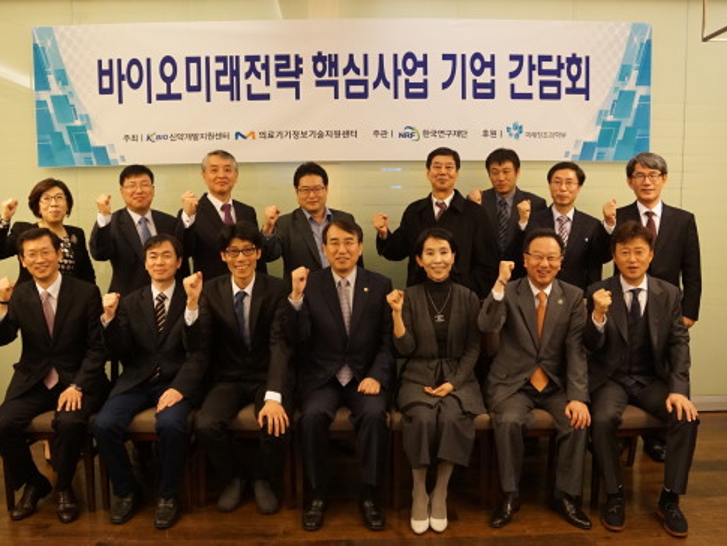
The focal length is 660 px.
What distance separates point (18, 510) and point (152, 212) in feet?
5.47

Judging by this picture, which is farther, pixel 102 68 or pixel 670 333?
pixel 102 68

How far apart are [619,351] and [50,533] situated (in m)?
2.79

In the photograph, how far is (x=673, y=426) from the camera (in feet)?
9.92

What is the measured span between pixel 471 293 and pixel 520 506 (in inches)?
42.0

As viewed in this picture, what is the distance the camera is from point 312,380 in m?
3.25

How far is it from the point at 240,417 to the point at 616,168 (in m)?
3.01

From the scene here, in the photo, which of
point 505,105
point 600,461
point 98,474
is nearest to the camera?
point 600,461

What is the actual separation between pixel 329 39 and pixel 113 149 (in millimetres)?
1567

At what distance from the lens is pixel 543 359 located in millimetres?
3194

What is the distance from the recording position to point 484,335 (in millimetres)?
3517

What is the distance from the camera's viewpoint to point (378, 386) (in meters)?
3.16

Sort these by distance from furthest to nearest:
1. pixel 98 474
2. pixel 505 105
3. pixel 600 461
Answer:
pixel 505 105 > pixel 98 474 > pixel 600 461

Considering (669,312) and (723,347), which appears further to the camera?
(723,347)

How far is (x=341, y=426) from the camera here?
3099 millimetres

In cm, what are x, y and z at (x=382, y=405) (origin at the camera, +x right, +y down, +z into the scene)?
(9, 62, 308)

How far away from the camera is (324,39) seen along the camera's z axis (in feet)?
13.8

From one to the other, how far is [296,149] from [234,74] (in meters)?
0.61

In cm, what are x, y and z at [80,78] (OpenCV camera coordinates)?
(-182, -125, 422)

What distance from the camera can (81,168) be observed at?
14.3 feet

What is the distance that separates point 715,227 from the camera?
15.1 feet

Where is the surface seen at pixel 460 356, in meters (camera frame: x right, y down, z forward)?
(0.48, 0.41, 3.26)

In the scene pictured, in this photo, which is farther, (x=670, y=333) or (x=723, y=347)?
(x=723, y=347)
